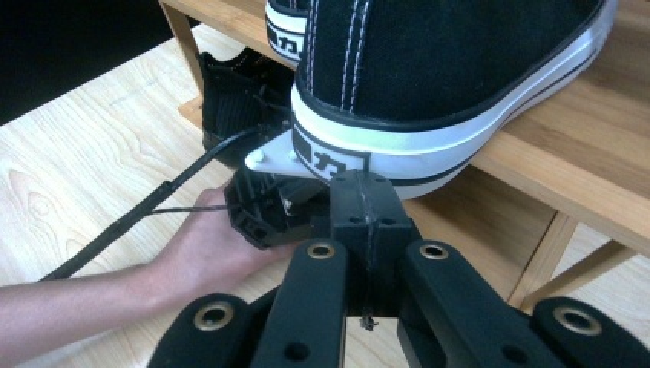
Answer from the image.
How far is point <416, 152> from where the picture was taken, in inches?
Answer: 4.7
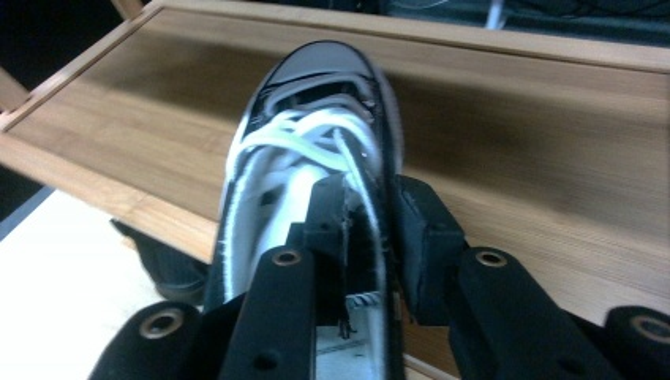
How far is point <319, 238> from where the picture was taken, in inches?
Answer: 3.0
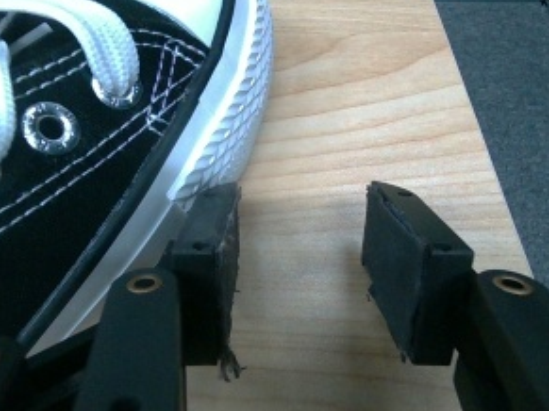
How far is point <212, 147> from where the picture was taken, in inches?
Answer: 4.2
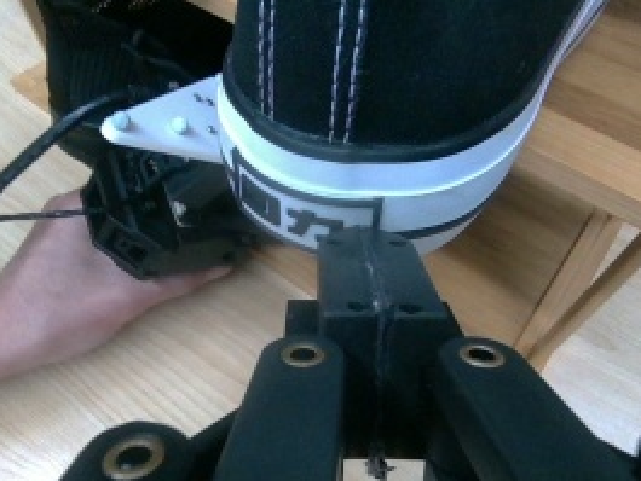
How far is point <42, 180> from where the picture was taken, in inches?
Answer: 15.4
